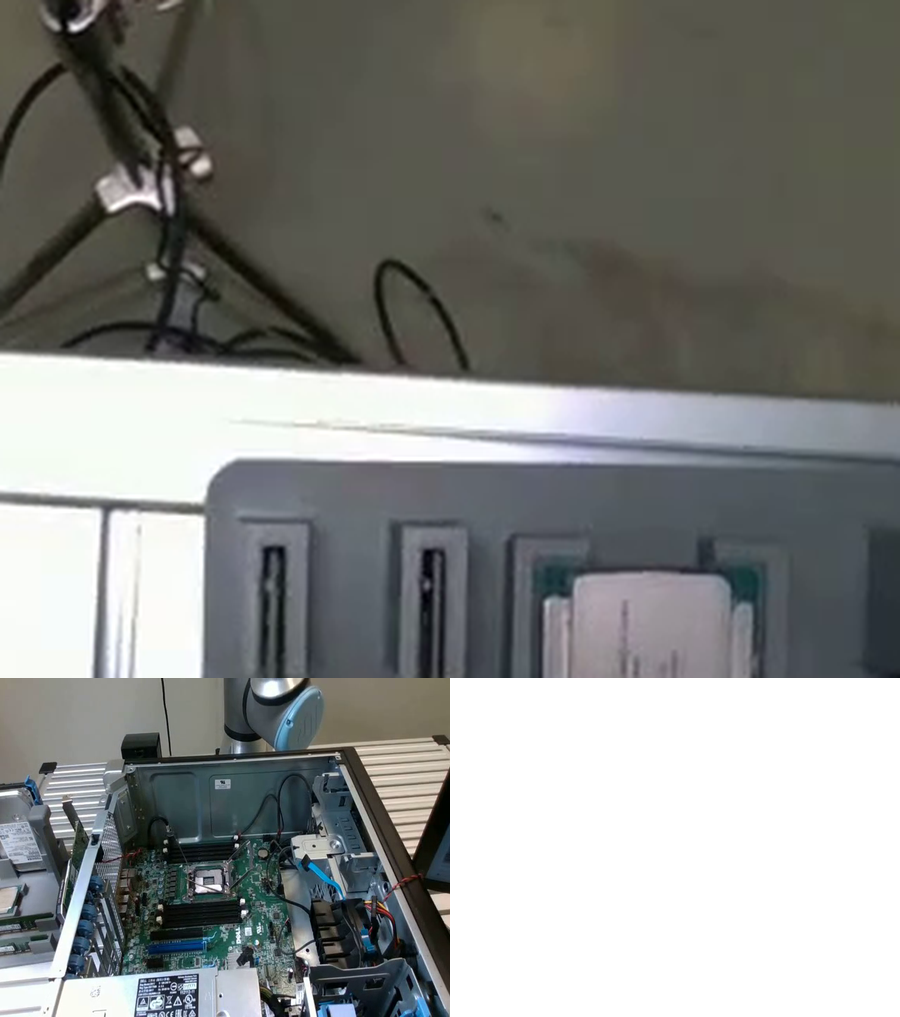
Can you estimate how far the CPU chip seen at 638,663 is from pixel 604,388? [m] Answer: About 0.069 meters
depth from camera for the CPU chip seen at 638,663
[m] Answer: About 0.291 meters
What is the Euclidean distance between pixel 207,283 and pixel 36,385? [m] Answer: About 0.784 meters
Let me know the depth of pixel 870,142. [m] Answer: About 1.291 meters
how far away is pixel 36,385 from the camera in this shot
[m] Answer: About 0.296 meters
Which one's nearer, pixel 619,453 or pixel 48,164? Answer: Pixel 619,453
